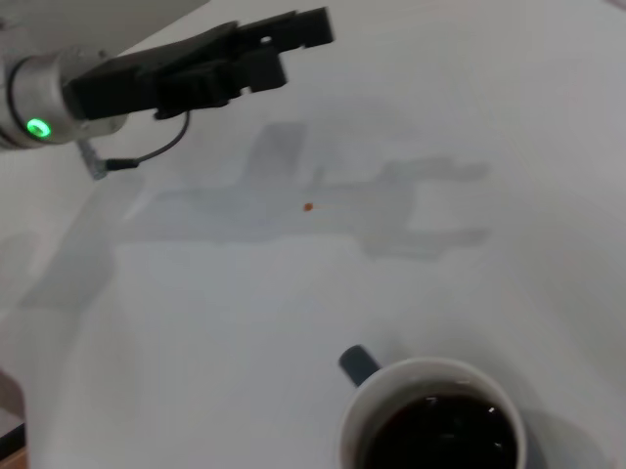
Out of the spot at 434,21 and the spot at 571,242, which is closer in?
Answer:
spot at 571,242
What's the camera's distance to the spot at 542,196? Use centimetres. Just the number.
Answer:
40.3
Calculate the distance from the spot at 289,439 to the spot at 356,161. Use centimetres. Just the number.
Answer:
22.8
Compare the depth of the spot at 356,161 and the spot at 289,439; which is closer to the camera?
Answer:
spot at 289,439
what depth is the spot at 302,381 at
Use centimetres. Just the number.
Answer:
38.0
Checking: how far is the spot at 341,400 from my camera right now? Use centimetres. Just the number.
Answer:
36.4
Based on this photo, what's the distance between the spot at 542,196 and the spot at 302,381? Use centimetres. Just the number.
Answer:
20.2
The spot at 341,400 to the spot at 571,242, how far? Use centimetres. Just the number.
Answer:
17.4
